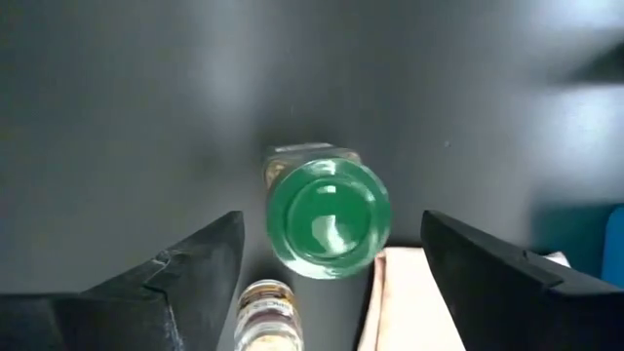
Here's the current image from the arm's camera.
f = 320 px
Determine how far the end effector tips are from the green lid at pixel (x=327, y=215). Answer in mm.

7 mm

